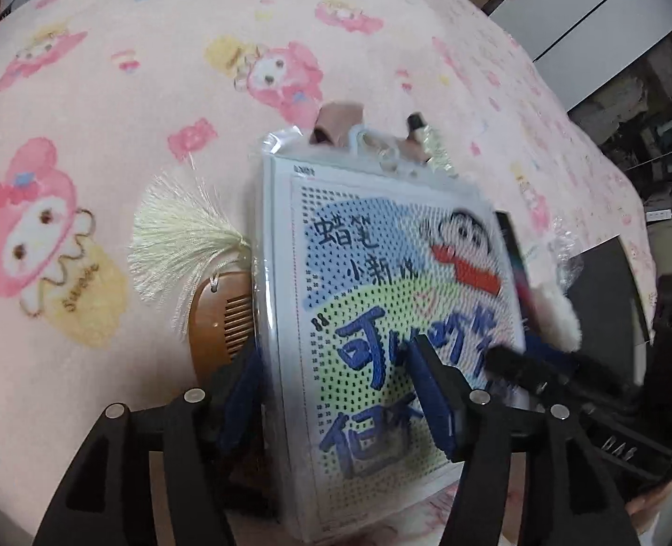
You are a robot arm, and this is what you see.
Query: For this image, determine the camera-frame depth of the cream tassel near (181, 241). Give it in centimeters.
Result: 11.9 cm
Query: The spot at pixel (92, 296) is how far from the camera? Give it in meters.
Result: 0.088 m
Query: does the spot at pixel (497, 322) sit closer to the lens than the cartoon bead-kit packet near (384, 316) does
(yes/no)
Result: no
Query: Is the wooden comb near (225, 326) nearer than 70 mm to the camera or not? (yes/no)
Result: no
